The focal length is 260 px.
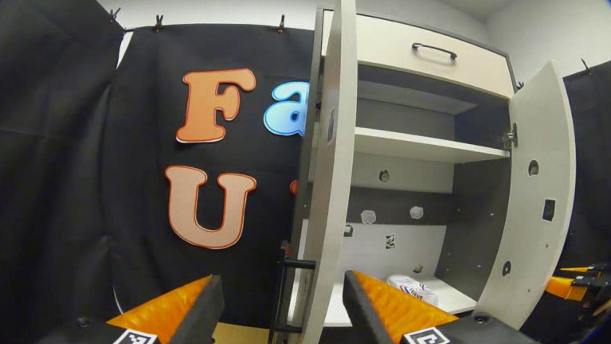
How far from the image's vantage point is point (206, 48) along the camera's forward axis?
0.843 m

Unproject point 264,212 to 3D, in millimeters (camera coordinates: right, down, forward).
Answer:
(-138, 156, 845)

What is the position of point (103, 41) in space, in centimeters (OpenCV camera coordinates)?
(-79.2, -58.8, 64.1)

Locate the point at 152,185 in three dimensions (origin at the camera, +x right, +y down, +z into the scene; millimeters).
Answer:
(-562, 62, 820)

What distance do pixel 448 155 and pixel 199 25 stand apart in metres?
1.089

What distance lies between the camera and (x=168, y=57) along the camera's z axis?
82.2cm

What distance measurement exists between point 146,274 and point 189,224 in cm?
32.6

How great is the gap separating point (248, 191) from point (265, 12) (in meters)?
0.986

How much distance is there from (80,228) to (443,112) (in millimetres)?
1376

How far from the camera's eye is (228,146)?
0.837 m

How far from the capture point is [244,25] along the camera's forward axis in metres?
0.867

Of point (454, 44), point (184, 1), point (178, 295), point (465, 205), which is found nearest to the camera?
point (178, 295)

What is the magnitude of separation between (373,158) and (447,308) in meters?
0.537

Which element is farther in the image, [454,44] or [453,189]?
[453,189]

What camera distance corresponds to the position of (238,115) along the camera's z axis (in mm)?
844

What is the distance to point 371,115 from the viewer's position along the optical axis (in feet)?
2.521

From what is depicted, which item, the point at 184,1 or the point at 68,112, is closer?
the point at 68,112

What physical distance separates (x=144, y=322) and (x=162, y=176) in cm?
87.4

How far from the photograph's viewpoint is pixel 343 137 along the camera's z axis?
21.8 cm

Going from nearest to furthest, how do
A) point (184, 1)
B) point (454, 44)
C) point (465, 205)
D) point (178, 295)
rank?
point (178, 295) < point (454, 44) < point (465, 205) < point (184, 1)

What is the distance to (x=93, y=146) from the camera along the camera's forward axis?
70.7 cm

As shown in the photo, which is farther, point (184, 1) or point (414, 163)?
point (184, 1)

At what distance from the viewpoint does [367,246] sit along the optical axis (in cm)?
73.8
